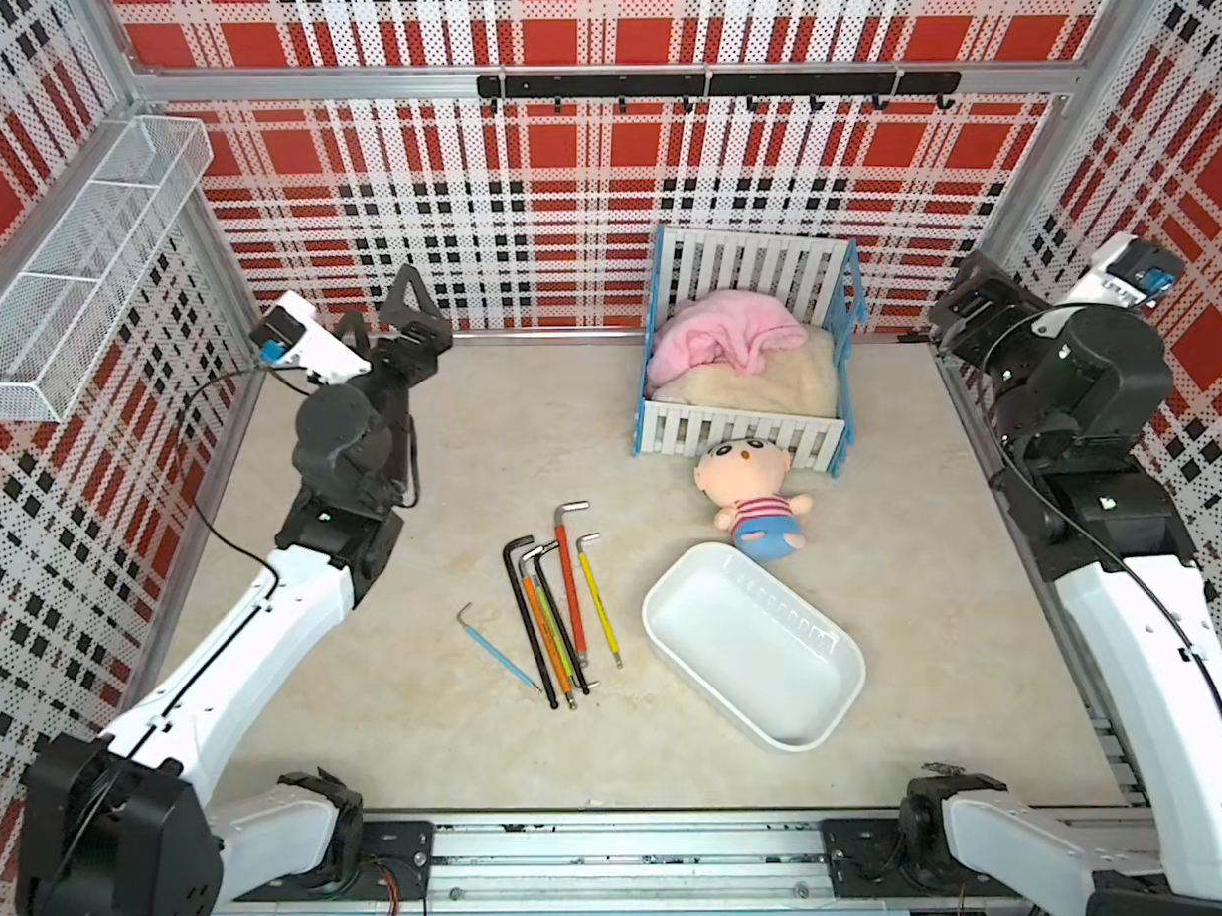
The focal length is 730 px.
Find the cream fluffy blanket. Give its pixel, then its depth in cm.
(800, 377), 106.3 cm
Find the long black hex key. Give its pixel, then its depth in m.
(507, 552), 0.975 m
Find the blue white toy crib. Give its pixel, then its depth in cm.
(744, 350), 102.3 cm
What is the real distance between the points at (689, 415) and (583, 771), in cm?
46.8
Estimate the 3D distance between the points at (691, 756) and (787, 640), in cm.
18.4
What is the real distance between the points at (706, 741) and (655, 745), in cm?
6.1
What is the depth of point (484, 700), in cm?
85.8
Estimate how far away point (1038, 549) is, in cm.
49.0
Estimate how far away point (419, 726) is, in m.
0.84
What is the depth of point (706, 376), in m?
1.03
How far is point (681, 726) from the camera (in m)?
0.84
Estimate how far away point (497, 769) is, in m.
0.81
